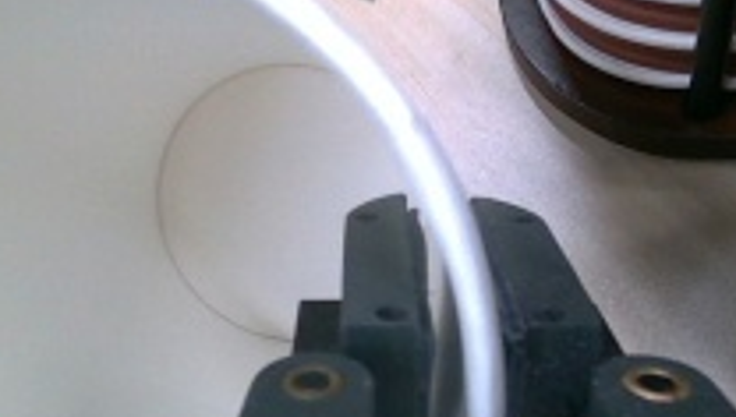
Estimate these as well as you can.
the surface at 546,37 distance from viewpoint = 19.4 centimetres
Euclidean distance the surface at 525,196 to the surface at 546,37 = 4.1 centimetres
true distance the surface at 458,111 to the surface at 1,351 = 12.3 centimetres
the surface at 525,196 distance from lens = 18.8 centimetres
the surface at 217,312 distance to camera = 18.9 centimetres
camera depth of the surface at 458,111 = 20.5 centimetres
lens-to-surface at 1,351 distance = 15.7 centimetres
